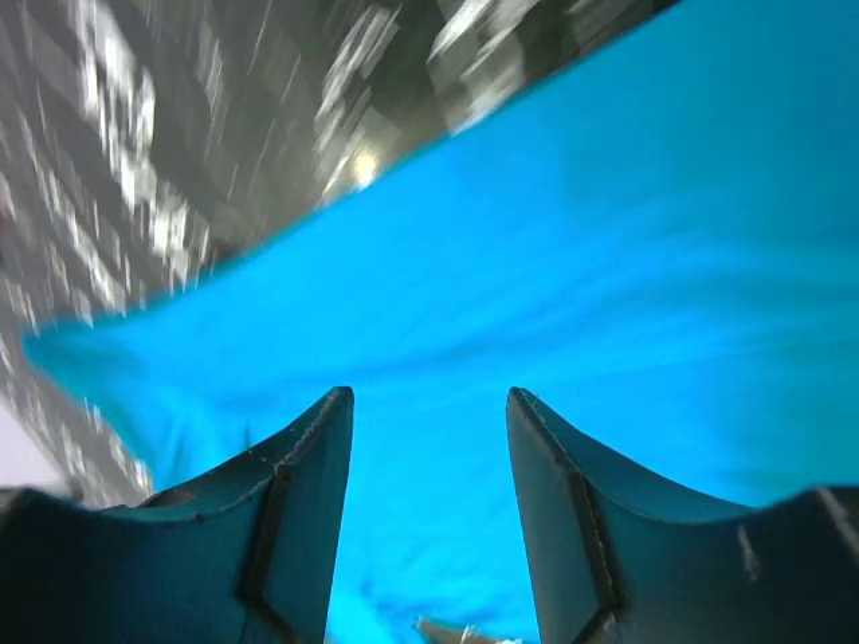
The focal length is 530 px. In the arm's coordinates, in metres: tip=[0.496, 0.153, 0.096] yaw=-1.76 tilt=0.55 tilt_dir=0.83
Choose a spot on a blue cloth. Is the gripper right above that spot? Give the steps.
Blue cloth: at (631, 248)
Where the gripper would land: (528, 270)
Error right in the picture: about 0.036 m
Error up in the picture: about 0.018 m
Picture right, in the arm's axes = (cos(yaw), sin(yaw)) = (cos(-1.76), sin(-1.76)) = (-0.188, -0.982)
Picture up, in the arm's axes = (-sin(yaw), cos(yaw)) = (0.982, -0.188)
Move = error right * picture right + error up * picture up = 0.036 * (-0.188, -0.982) + 0.018 * (0.982, -0.188) = (0.011, -0.039) m
Target = tip + move = (0.496, 0.153) + (0.011, -0.039) = (0.507, 0.114) m
Length of the move = sqrt(0.011^2 + (-0.039)^2) = 0.041 m
Lined up (within 0.02 m)? 0.041 >= 0.02, so no
